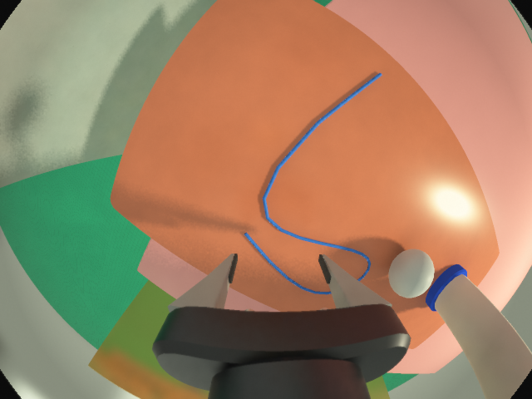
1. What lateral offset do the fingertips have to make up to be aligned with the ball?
right: 13.6 cm
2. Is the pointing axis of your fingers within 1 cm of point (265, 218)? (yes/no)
no
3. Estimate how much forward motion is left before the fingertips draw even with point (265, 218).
3.4 cm
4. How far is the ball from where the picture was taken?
15.0 cm
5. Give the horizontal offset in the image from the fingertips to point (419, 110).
right: 14.7 cm
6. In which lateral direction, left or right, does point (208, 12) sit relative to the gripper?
left
